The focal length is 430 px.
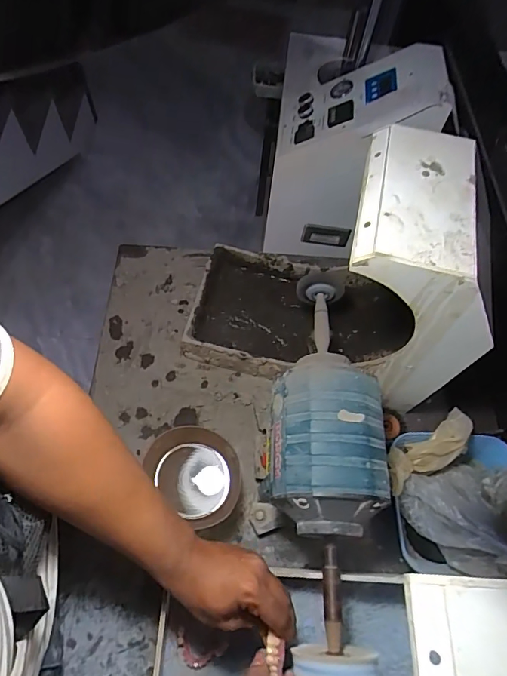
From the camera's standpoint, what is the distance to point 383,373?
57.6cm

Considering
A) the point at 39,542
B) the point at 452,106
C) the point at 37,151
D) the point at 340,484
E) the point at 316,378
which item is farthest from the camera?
the point at 37,151

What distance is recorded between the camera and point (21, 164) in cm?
131.2

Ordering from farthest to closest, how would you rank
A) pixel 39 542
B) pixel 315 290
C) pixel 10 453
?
pixel 315 290, pixel 39 542, pixel 10 453

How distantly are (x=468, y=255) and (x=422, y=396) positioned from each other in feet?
0.883

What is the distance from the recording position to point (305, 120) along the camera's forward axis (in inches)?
32.85

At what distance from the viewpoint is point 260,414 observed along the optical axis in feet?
2.086

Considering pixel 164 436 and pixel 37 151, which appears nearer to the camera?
pixel 164 436

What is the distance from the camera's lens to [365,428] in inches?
18.40

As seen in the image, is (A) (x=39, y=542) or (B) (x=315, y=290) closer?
(A) (x=39, y=542)

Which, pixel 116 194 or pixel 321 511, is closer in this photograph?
pixel 321 511

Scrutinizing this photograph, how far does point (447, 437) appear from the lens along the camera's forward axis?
1.894 ft

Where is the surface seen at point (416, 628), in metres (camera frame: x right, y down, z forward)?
(0.102, 0.182, 0.270)

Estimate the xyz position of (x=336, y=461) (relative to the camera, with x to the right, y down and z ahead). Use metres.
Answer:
(0.086, 0.128, 0.446)

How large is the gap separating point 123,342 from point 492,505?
1.873 feet

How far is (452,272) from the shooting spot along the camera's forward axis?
387 mm

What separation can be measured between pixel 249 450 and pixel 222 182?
1.391 metres

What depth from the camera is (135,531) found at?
0.390 metres

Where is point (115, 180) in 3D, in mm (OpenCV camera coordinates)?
(-565, -642, 1758)

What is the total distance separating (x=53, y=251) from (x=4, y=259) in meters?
0.165

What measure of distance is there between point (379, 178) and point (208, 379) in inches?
15.11

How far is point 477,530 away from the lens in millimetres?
491

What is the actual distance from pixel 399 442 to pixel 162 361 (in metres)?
0.372
